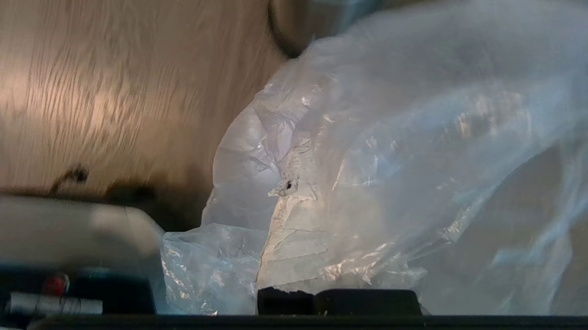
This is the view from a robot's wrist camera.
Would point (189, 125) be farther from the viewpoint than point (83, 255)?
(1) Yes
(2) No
1
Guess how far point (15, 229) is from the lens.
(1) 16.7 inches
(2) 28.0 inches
1
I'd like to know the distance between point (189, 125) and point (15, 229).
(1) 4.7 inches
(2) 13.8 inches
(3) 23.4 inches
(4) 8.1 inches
2
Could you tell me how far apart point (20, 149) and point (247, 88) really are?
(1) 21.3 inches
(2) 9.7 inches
1
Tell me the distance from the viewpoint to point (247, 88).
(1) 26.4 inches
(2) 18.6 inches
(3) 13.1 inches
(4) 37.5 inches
1
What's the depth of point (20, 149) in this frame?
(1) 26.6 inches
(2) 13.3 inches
1
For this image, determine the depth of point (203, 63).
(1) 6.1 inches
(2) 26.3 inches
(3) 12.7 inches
2
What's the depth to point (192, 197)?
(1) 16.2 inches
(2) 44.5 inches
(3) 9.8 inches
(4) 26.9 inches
4
